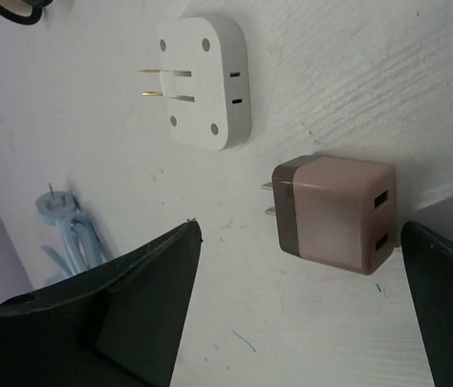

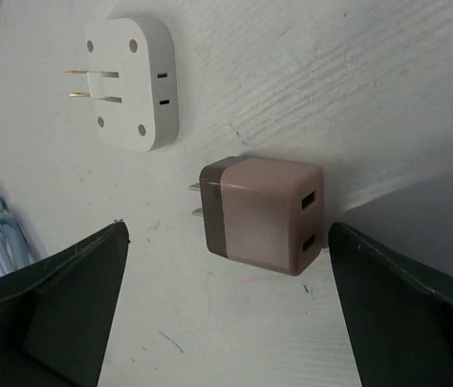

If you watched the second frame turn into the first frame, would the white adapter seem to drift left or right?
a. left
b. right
b. right
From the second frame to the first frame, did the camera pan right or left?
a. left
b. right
a. left
